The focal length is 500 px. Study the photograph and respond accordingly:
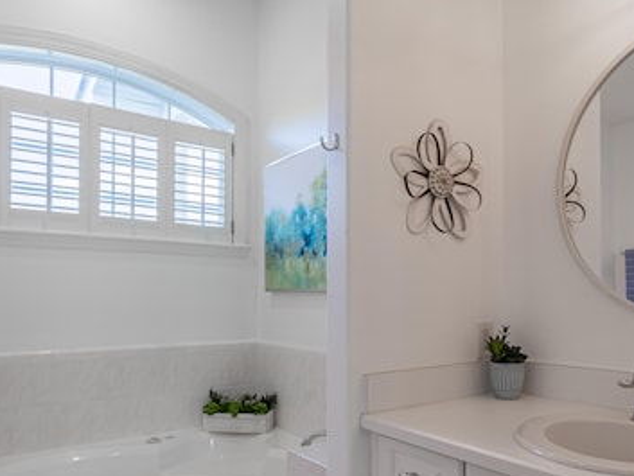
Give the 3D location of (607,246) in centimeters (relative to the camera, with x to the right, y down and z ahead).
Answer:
(88, 3, 139)

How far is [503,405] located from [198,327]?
6.68ft

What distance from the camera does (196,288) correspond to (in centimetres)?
304

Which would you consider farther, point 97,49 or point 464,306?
point 97,49

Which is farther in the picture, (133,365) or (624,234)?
(133,365)

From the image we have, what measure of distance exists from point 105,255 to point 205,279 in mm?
531

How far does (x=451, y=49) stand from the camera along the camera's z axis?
1.66 meters

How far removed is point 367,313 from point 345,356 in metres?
0.13

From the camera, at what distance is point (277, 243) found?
9.48ft

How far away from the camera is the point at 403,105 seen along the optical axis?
152 cm

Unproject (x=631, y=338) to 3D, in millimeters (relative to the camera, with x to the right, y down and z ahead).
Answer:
(910, 289, 1289)

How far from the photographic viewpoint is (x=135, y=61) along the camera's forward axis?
3028mm

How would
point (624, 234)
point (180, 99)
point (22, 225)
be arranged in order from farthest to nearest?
point (180, 99) → point (22, 225) → point (624, 234)

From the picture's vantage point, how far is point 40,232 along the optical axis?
2.69 metres

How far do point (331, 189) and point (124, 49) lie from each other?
206 centimetres

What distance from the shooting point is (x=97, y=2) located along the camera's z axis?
2.99 m

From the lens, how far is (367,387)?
52.8 inches

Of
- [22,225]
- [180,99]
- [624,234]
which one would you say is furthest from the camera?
[180,99]

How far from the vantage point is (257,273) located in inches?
126

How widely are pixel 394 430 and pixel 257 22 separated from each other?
289 cm

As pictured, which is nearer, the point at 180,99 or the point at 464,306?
the point at 464,306

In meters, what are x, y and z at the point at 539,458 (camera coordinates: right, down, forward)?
(0.45, 0.45, 0.90)

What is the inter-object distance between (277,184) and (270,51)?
876mm
